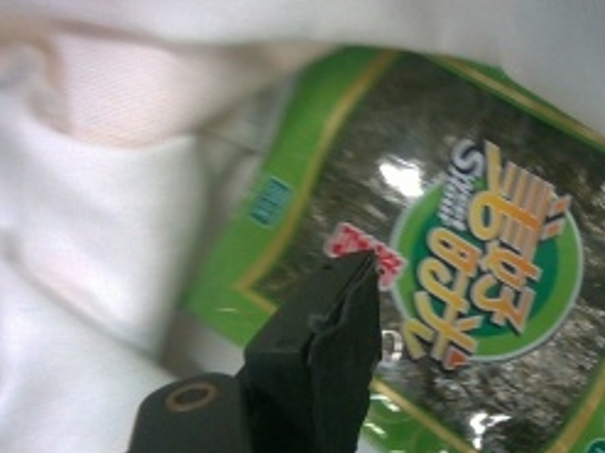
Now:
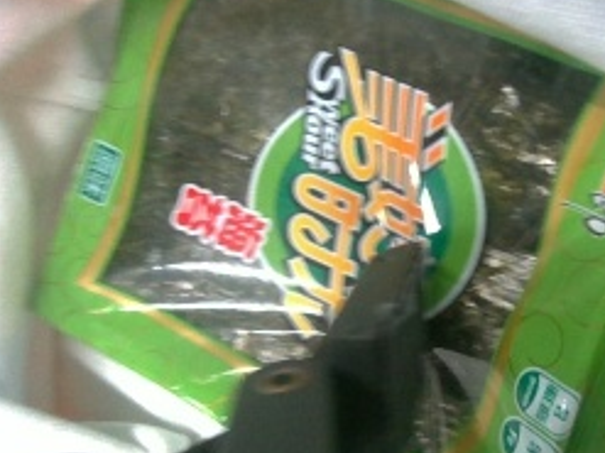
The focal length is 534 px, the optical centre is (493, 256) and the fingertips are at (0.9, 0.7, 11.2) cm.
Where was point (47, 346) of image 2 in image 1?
[185, 333]
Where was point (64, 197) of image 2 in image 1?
[233, 216]
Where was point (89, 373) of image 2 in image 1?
[213, 363]
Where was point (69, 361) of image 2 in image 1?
[200, 350]
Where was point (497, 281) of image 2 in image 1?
[586, 330]
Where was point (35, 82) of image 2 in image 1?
[226, 125]
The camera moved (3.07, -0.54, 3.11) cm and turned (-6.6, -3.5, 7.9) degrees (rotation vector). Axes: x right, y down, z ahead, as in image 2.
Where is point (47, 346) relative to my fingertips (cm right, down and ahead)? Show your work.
Same point in image 1: (185, 333)
Lens distortion: small
Without the rotation = (185, 333) rotated by (6.6, 3.5, -7.9) degrees = (239, 307)
Parallax in x = 239 - 47 = 192 px
Pixels from centre = 239 - 493 = -254 px
Depth = (focal length · move right - pixels from centre · move ahead) / parallax = (534 · 3.07 - (-254) · 3.11) / 192 = (1639.38 - (-789.94)) / 192 = 2429.32 / 192 = 12.7 cm
Right of the camera = (x - centre x) · depth / focal length = (47 - 493) · 12.7 / 534 = -10.6 cm
Down from the camera = (y - centre y) · depth / focal length = (346 - 256) · 12.7 / 534 = 2.1 cm
From the fingertips = (right, down, depth) - fingertips = (-10.6, 2.1, 12.7) - (0.9, 0.7, 11.2) = (-11.5, 1.4, 1.5) cm
Is that point where the fingertips would close? no
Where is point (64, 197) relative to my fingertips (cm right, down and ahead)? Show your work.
Same point in image 1: (233, 216)
Lens distortion: small
Without the rotation = (233, 216) rotated by (6.6, 3.5, -7.9) degrees = (262, 189)
Parallax in x = 262 - 64 = 198 px
Pixels from centre = 262 - 493 = -231 px
Depth = (focal length · move right - pixels from centre · move ahead) / parallax = (534 · 3.07 - (-231) · 3.11) / 198 = (1639.38 - (-718.41)) / 198 = 2357.79 / 198 = 11.9 cm
Right of the camera = (x - centre x) · depth / focal length = (64 - 493) · 11.9 / 534 = -9.6 cm
Down from the camera = (y - centre y) · depth / focal length = (197 - 256) · 11.9 / 534 = -1.3 cm
From the fingertips = (right, down, depth) - fingertips = (-9.6, -1.3, 11.9) - (0.9, 0.7, 11.2) = (-10.5, -2.0, 0.7) cm
Is that point where the fingertips would close? no
